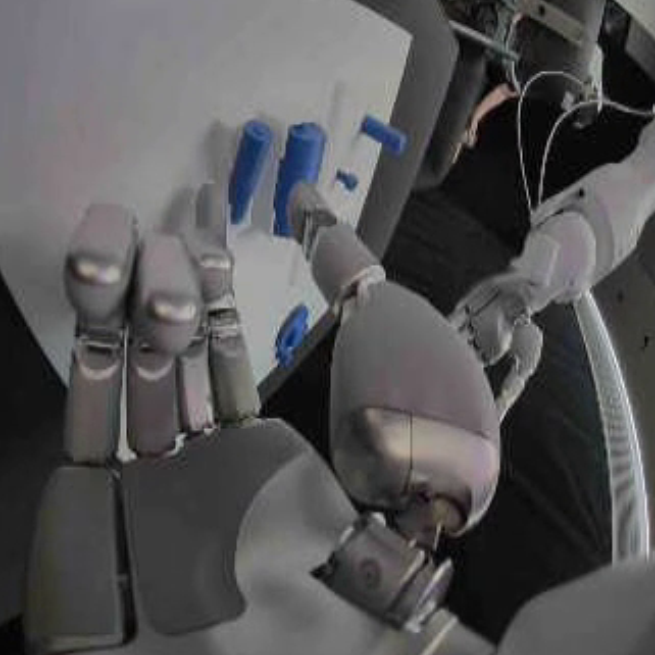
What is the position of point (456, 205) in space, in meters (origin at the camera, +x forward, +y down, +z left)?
(2.682, -0.966, -1.412)

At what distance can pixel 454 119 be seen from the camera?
3.632 ft

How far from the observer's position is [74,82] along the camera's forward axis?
0.05 metres

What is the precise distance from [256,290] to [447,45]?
1.683ft

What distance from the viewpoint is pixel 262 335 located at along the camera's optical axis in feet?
1.01

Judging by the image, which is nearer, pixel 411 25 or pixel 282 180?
pixel 282 180

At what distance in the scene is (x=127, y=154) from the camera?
7.9 centimetres

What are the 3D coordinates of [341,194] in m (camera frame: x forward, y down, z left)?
(0.284, -0.114, -0.019)

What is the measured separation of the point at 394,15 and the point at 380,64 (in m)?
0.05

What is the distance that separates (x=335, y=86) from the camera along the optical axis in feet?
0.56

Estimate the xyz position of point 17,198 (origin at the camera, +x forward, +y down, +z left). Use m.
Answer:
(0.047, -0.031, 0.105)

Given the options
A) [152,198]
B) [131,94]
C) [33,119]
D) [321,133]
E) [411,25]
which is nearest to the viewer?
[33,119]

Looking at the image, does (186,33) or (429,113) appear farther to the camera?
(429,113)

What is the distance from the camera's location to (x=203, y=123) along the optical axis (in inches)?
4.02

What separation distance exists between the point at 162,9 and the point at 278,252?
18.2 centimetres

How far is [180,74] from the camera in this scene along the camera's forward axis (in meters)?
0.08

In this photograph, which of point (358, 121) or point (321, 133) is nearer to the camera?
point (321, 133)

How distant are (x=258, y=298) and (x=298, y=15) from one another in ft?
0.62

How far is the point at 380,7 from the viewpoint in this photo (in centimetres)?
16.6

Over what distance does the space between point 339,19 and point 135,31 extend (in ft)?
0.46

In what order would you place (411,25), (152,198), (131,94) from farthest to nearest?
1. (411,25)
2. (152,198)
3. (131,94)

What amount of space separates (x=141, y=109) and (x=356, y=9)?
16.4cm

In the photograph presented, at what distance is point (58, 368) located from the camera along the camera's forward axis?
0.317ft
